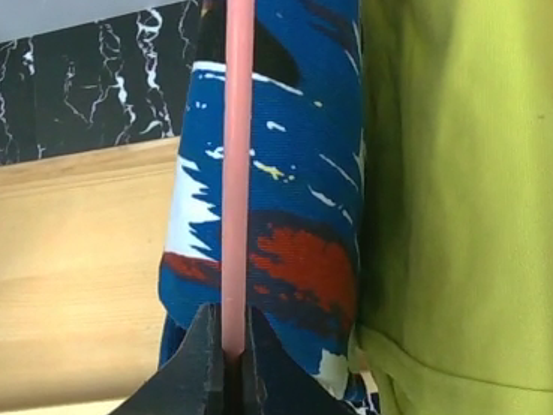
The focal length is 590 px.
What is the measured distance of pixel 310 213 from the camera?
184mm

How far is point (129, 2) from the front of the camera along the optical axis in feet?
1.975

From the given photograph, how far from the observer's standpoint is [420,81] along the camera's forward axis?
0.207m

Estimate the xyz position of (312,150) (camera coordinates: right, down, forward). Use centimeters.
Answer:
(1.1, -1.8, 18.8)

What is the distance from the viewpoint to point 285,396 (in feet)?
0.276

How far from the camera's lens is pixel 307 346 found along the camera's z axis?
0.176 meters

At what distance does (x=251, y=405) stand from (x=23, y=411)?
0.473 meters

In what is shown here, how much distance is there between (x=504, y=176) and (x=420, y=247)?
4.1 centimetres

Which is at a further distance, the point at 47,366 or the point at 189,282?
the point at 47,366

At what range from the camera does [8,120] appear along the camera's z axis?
1.968ft

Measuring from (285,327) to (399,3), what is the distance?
13.7 cm

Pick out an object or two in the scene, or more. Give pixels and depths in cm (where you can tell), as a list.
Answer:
- lime-green garment (474, 174): 17.5 cm
- pink hanger (237, 99)
- blue trousers (282, 174): 18.3 cm

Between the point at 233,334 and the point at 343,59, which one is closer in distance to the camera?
the point at 233,334

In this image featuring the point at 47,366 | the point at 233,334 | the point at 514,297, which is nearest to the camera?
the point at 233,334

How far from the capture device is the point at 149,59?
0.602 m

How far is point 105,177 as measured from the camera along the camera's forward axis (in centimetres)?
56.0

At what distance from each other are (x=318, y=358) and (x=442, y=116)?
3.35 inches

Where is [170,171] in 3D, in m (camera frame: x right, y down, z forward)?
(-0.102, -0.034, 0.559)
